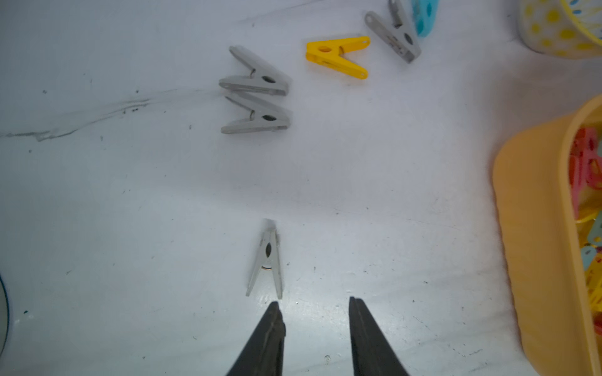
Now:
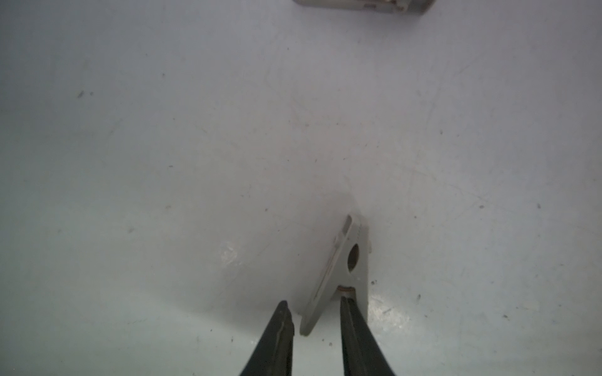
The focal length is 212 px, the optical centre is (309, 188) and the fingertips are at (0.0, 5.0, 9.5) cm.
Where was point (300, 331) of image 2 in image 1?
[246, 295]
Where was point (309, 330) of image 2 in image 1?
[249, 293]
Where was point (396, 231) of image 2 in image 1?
[293, 234]
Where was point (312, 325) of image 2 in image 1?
[251, 290]
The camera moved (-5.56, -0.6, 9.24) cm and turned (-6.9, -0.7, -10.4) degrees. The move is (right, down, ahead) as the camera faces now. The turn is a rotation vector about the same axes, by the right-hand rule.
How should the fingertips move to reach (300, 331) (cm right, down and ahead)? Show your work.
Same point in image 1: (246, 295)
Lens distortion: small
Without the rotation = (246, 295) rotated by (6.9, 0.7, 10.4) degrees = (237, 253)
Parallax in y = 253 - 331 = -78 px
Pixels from centre = 253 - 188 = 65 px
Depth = (focal length × move down - pixels from centre × move ahead) / parallax = (212 × (-0.6) - 65 × 9.24) / (-78) = (-127.2 - 600.6) / (-78) = -727.8 / (-78) = 9.3 cm
Right of the camera ≈ -0.4 cm
Down from the camera ≈ 5.9 cm
Offset = (right, down, depth) - fingertips = (-0.4, 5.9, 9.3) - (0.0, 5.0, 9.5) = (-0.4, 0.9, -0.2) cm
Is that point where the fingertips would close? yes
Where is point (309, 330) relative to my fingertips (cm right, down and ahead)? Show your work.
Same point in image 1: (249, 293)
Lens distortion: small
Without the rotation = (249, 293) rotated by (6.9, 0.7, 10.4) degrees = (240, 251)
Parallax in y = 251 - 330 = -79 px
Pixels from centre = 251 - 188 = 63 px
Depth = (focal length × move down - pixels from centre × move ahead) / parallax = (212 × (-0.6) - 63 × 9.24) / (-79) = (-127.2 - 582.12) / (-79) = -709.32 / (-79) = 9.0 cm
Right of the camera ≈ 0.0 cm
Down from the camera ≈ 5.7 cm
Offset = (right, down, depth) - fingertips = (0.0, 5.7, 9.0) - (0.0, 5.0, 9.5) = (0.0, 0.7, -0.5) cm
Is that point where the fingertips would close? yes
